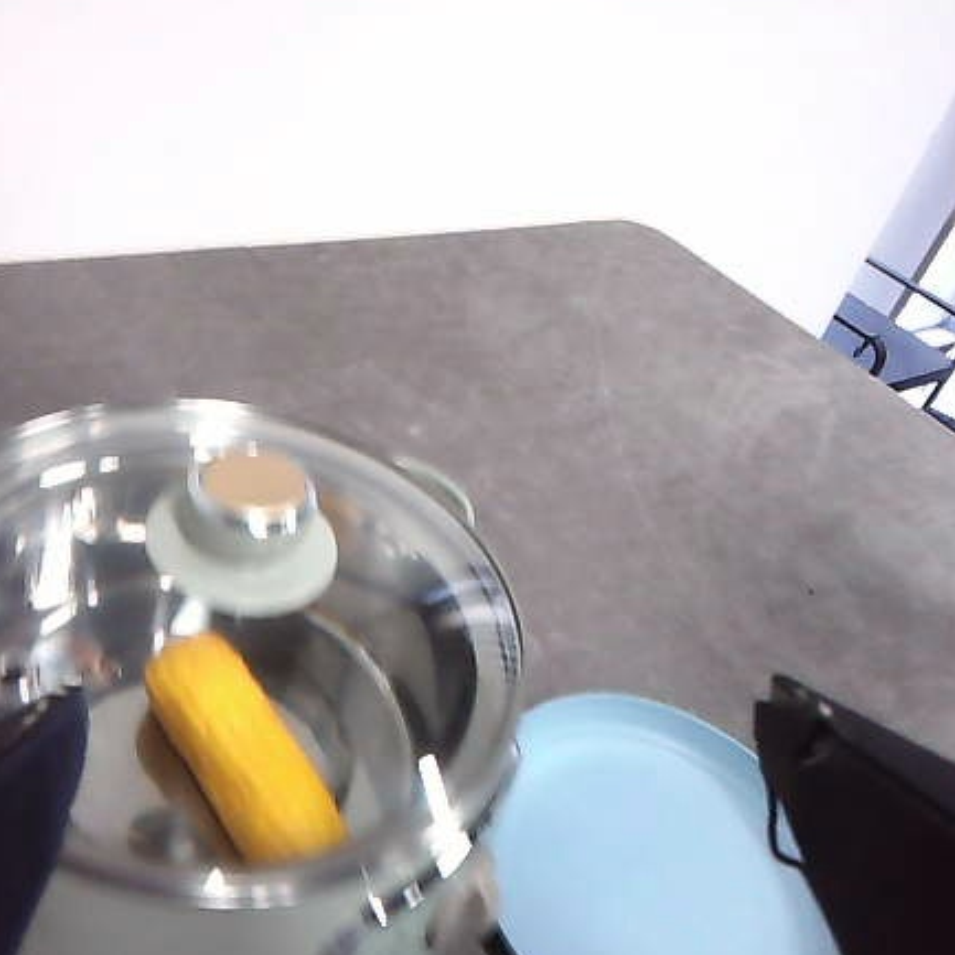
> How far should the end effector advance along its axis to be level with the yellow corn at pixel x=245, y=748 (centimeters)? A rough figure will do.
24
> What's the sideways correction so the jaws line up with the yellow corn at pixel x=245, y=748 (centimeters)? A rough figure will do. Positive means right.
-7
